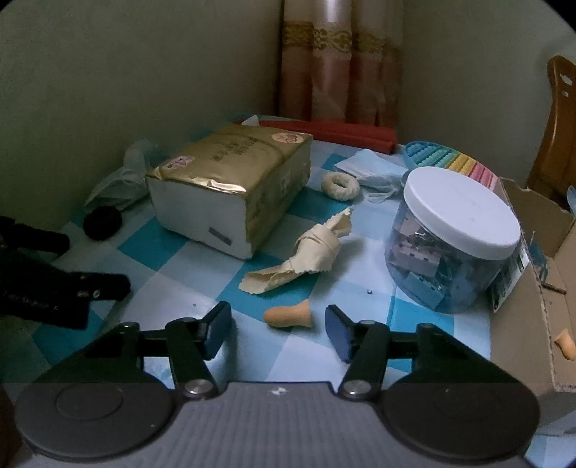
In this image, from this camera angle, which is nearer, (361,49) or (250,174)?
(250,174)

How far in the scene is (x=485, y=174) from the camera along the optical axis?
1.137 ft

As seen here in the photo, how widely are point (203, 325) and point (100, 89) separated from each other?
28.7cm

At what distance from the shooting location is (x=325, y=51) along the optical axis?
1.334ft

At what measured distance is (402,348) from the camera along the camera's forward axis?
9.2 centimetres

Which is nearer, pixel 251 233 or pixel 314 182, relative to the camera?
pixel 251 233

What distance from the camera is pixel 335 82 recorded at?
1.471 feet

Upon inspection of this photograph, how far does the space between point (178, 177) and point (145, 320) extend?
101 millimetres

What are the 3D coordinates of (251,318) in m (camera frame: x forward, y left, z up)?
(0.162, 0.018, -0.044)

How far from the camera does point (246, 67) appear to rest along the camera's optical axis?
0.442m

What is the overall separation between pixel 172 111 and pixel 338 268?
32.1 centimetres

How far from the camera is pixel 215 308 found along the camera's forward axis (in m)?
0.138

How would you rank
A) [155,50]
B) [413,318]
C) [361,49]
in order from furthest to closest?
[361,49]
[155,50]
[413,318]

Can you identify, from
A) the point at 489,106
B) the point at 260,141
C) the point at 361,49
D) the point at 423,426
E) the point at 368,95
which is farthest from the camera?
the point at 489,106

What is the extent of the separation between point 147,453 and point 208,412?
1.8cm

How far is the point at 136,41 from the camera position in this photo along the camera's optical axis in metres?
0.217

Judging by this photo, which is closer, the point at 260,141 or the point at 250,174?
the point at 250,174

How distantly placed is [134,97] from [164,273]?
0.240 meters

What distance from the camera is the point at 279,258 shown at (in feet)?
0.661

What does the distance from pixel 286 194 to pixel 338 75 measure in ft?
1.226

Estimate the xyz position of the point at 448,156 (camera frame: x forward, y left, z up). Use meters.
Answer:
(0.374, -0.285, 0.156)

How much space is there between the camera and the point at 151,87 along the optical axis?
277mm

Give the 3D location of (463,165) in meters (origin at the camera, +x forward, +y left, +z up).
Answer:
(0.357, -0.306, 0.137)
